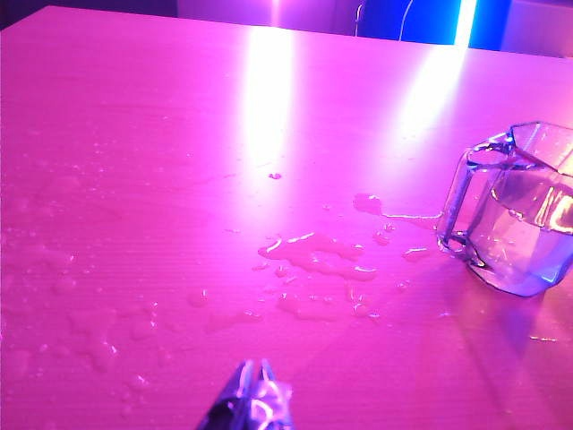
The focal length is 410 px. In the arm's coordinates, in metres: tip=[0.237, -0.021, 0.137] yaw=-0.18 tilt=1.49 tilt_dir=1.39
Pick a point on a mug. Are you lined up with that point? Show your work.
Mug: at (506, 223)
Going straight down, the gripper lands: below the image
Error right in the image ≈ 0.151 m
Error up in the image ≈ 0.165 m
Image right, in the arm's axes = (cos(yaw), sin(yaw)) = (cos(-0.18), sin(-0.18)) = (0.984, -0.179)
Image up, in the arm's axes = (-sin(yaw), cos(yaw)) = (0.179, 0.984)
Move = error right × image right + error up × image up = 0.151 × (0.984, -0.179) + 0.165 × (0.179, 0.984) = (0.178, 0.135) m
Goal = tip + move = (0.237, -0.021) + (0.178, 0.135) = (0.415, 0.114) m
Distance to move = √(0.178² + 0.135²) = 0.223 m
Lined up (within 0.02 m)? 0.223 ≥ 0.02, so no
